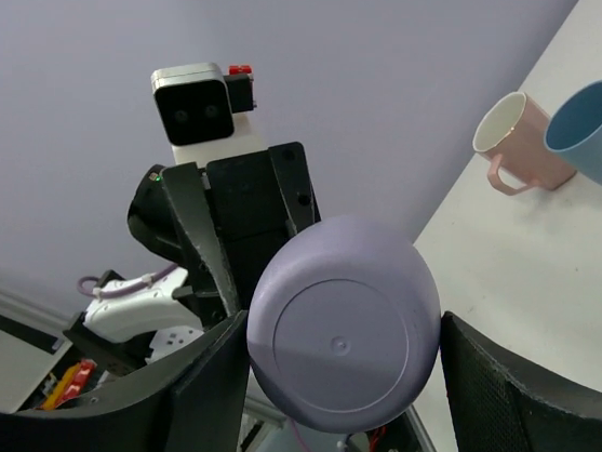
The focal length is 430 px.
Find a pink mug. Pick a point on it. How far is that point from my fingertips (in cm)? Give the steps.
Where the fingertips would meet: at (345, 310), depth ≈ 14.9 cm
Pink mug: at (509, 132), depth ≈ 47.2 cm
Ahead = object depth - fingertip depth = 47.2 - 14.9 = 32.3 cm
Right of the fingertips ≈ 18.0 cm
Down from the fingertips ≈ -15.9 cm
Straight-line distance = √(ahead² + right² + down²) = √(32.3² + 18.0² + (-15.9)²) = 40.3 cm
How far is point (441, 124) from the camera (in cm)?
77.9
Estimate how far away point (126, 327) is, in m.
0.466
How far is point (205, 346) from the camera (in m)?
0.107
